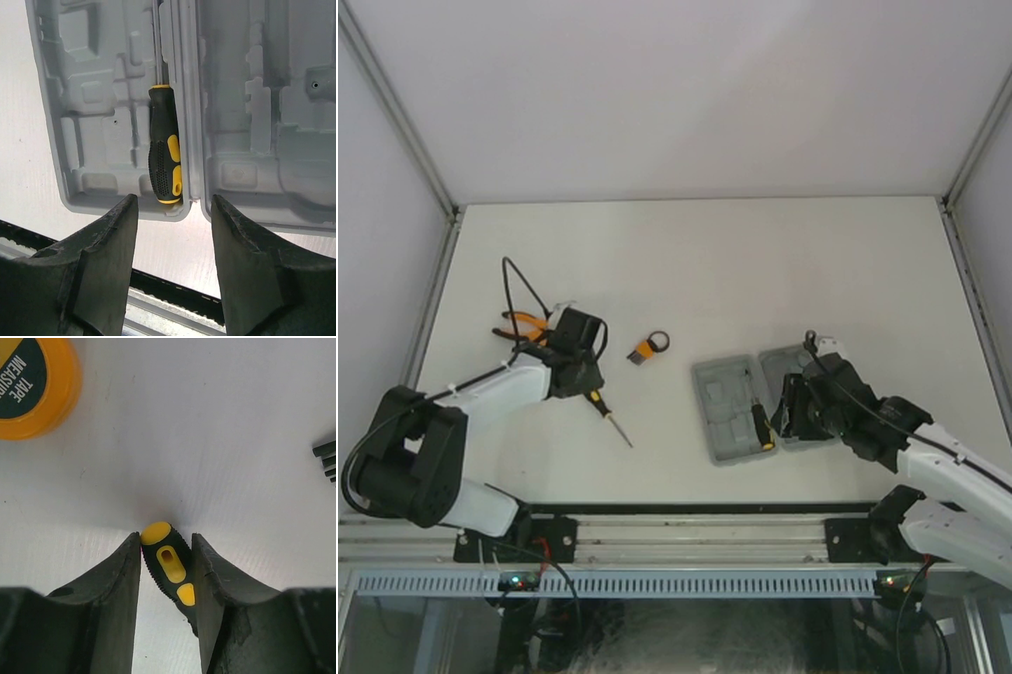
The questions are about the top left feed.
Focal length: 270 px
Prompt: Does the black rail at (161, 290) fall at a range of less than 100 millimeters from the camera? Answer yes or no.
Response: no

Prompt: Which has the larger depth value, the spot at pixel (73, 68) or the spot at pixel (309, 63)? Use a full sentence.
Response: Between the spot at pixel (73, 68) and the spot at pixel (309, 63), the one lying at greater depth is the spot at pixel (73, 68).

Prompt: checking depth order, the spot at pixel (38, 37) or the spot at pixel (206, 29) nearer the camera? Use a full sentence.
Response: Checking the spot at pixel (38, 37) against the spot at pixel (206, 29), the one with less depth is the spot at pixel (206, 29).

